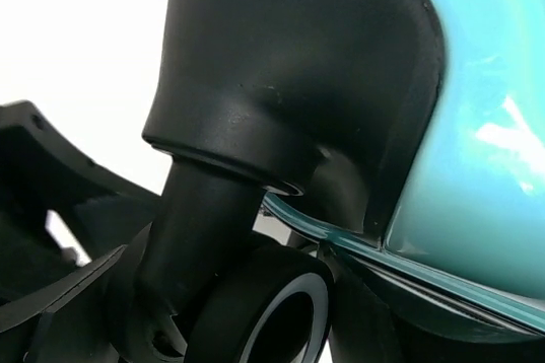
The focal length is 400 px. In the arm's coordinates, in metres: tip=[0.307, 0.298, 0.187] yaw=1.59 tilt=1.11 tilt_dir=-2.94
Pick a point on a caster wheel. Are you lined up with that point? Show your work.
Caster wheel: at (264, 360)
Spot straight below the gripper: (227, 249)
Gap right in the image ≈ 0.022 m
Gap up in the image ≈ -0.032 m
Image right, in the arm's axes = (cos(yaw), sin(yaw)) = (cos(1.59), sin(1.59)) = (-0.019, 1.000)
Image up, in the arm's axes = (-sin(yaw), cos(yaw)) = (-1.000, -0.019)
Move = gap right × image right + gap up × image up = 0.022 × (-0.019, 1.000) + (-0.032) × (-1.000, -0.019) = (0.032, 0.023) m
Goal = tip + move = (0.307, 0.298) + (0.032, 0.023) = (0.339, 0.321) m
Length of the move = √(0.032² + 0.023²) = 0.039 m
Lined up (within 0.02 m)? 0.039 ≥ 0.02, so no
